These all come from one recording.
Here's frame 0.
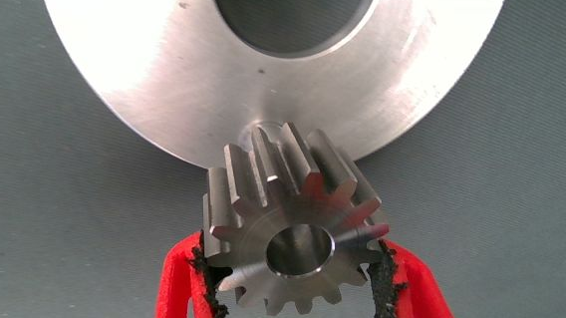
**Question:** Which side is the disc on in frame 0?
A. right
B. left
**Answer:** B. left

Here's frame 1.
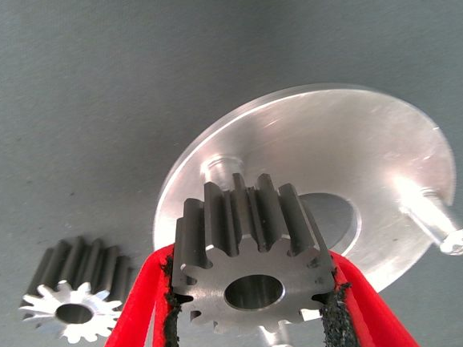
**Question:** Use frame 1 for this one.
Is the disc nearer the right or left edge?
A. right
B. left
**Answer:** A. right

